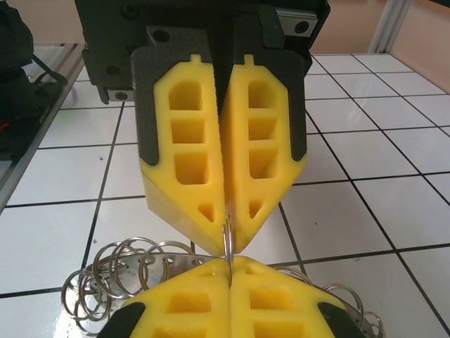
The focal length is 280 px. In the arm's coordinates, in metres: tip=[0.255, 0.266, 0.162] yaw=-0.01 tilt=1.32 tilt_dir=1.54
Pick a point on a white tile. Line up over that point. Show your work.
White tile: pixel (332, 223)
Spot straight below the gripper: (231, 274)
Offset right in the image ≈ 0.123 m
Offset up in the image ≈ 0.140 m
Image right, in the arm's axes = (cos(yaw), sin(yaw)) = (cos(-0.01), sin(-0.01)) = (1.000, -0.010)
Image up, in the arm's axes = (-sin(yaw), cos(yaw)) = (0.010, 1.000)
Move = offset right · image right + offset up · image up = 0.123 · (1.000, -0.010) + 0.140 · (0.010, 1.000) = (0.124, 0.139) m
New position = tip + move = (0.255, 0.266) + (0.124, 0.139) = (0.379, 0.405) m
Distance to move = √(0.124² + 0.139²) = 0.186 m
Lined up before moving (within 0.02 m)? 0.186 ≥ 0.02, so no
